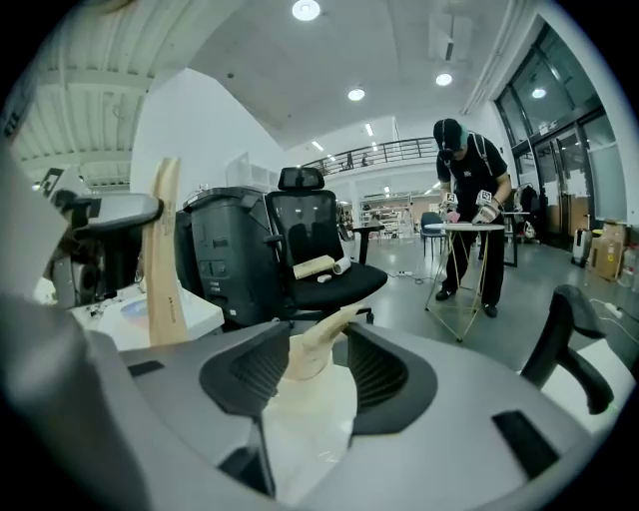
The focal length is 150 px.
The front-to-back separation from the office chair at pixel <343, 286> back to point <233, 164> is 3 ft.
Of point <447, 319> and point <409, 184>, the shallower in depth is point <447, 319>.
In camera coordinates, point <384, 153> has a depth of 14 ft.
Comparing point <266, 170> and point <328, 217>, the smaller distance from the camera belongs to point <328, 217>.
